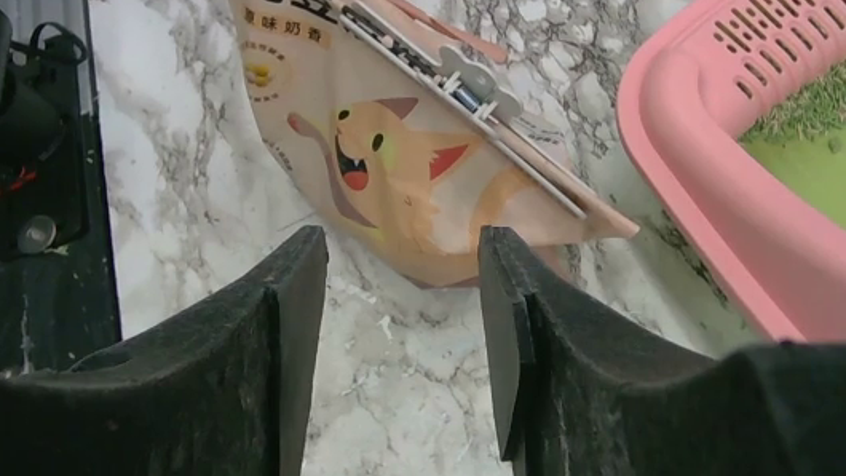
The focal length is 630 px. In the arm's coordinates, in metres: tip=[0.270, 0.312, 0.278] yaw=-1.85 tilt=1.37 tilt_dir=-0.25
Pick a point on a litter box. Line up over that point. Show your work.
Litter box: pixel (802, 8)
Spot straight below the gripper: (473, 390)
Gap right in the picture ≈ 0.202 m
Gap up in the picture ≈ 0.185 m
Picture right, in the arm's axes = (cos(yaw), sin(yaw)) = (cos(-1.85), sin(-1.85)) = (-0.276, -0.961)
Picture up, in the arm's axes = (-sin(yaw), cos(yaw)) = (0.961, -0.276)
Move = gap right × picture right + gap up × picture up = 0.202 × (-0.276, -0.961) + 0.185 × (0.961, -0.276) = (0.122, -0.245) m
Target = tip + move = (0.270, 0.312) + (0.122, -0.245) = (0.392, 0.067) m
Length of the move = √(0.122² + (-0.245)²) = 0.274 m
Lined up before moving (within 0.02 m)? 0.274 ≥ 0.02, so no
